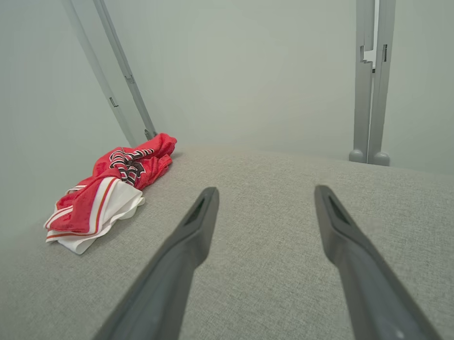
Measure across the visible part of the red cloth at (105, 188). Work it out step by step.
True size ≈ 28.0 cm
Endpoints: (48, 238), (167, 135)
Size in pixels = √((167 − 48)² + (238 − 135)²) = 157 px
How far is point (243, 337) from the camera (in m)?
0.186
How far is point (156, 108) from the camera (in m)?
1.122
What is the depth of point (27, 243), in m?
0.363
